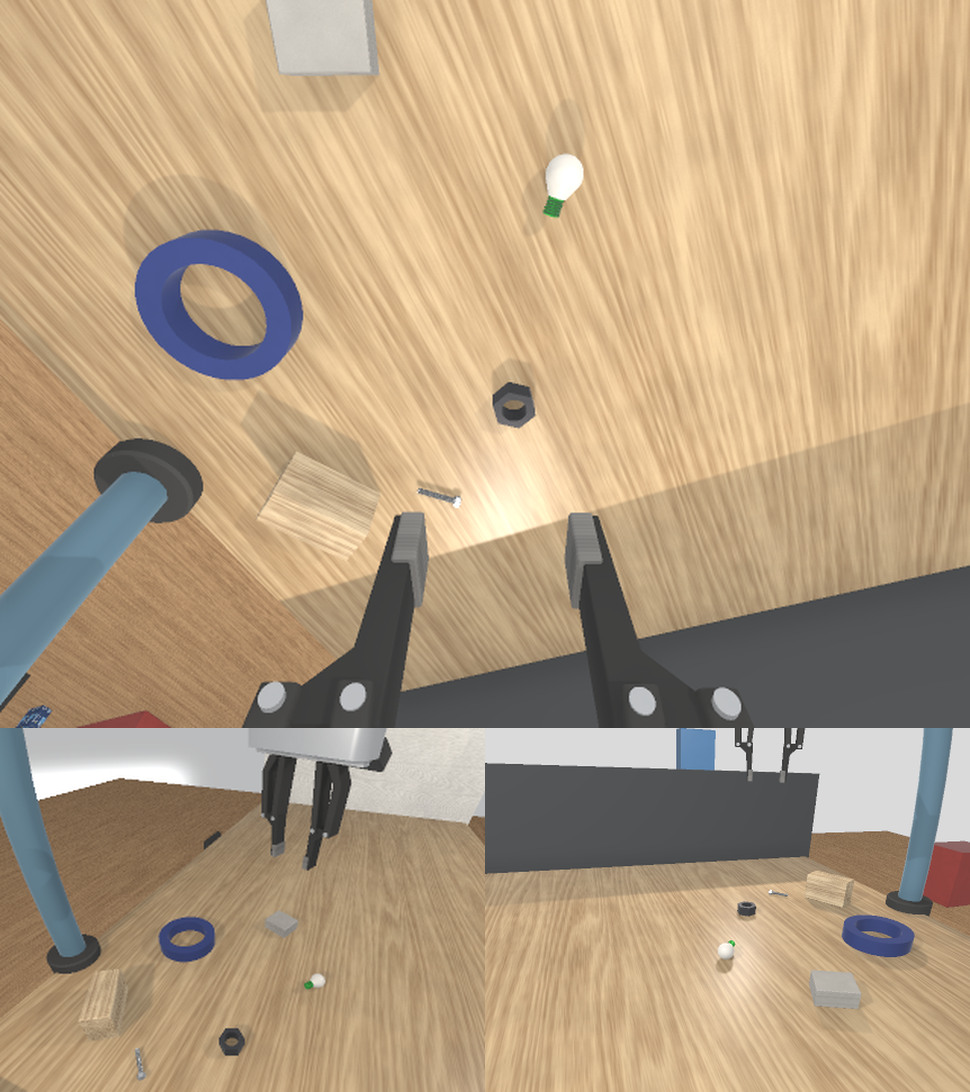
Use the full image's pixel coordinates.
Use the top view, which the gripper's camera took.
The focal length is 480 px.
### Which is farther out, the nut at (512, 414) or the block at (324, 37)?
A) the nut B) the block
A)

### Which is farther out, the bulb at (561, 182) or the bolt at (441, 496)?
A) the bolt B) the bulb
A)

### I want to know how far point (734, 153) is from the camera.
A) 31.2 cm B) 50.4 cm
A)

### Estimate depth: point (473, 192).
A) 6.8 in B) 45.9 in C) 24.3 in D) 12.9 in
D)

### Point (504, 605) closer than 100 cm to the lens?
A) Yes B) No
A)

